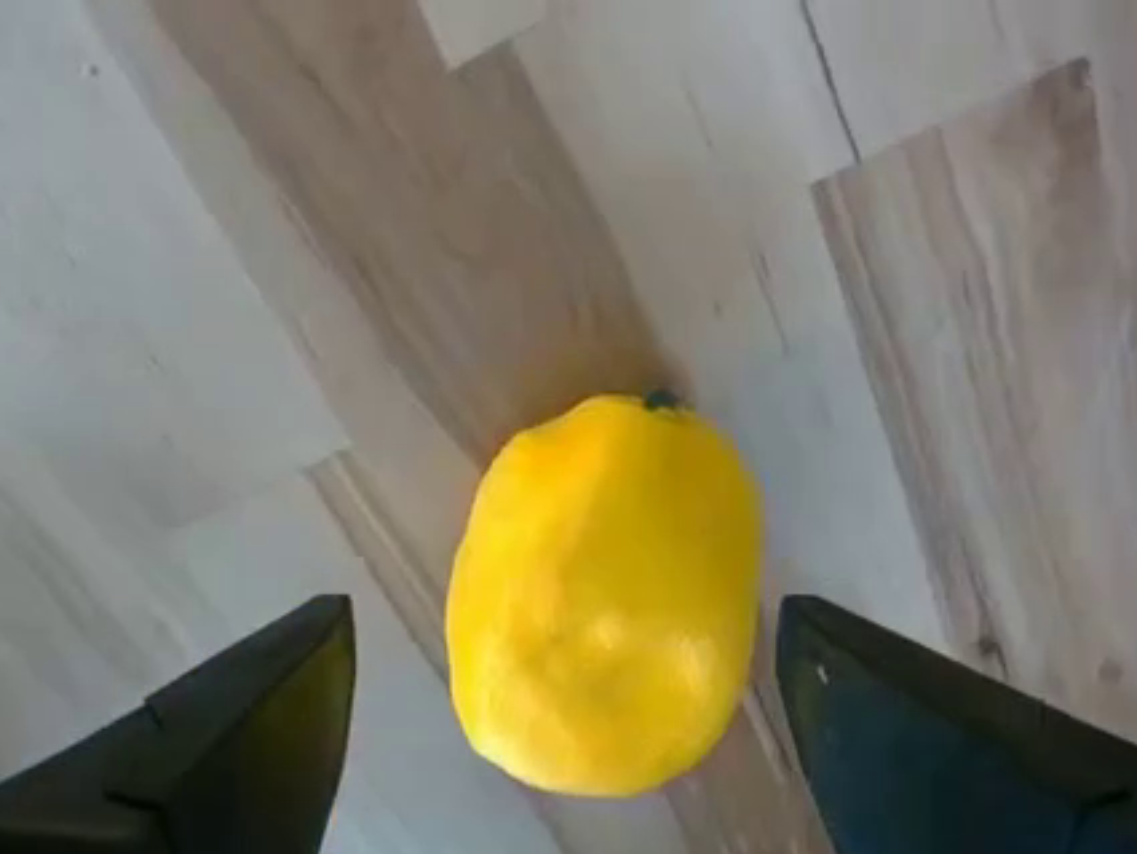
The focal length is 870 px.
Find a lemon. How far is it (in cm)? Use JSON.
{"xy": [605, 595], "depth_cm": 12.2}
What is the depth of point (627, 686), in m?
0.126
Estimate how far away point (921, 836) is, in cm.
7.4
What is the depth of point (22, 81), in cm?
13.2
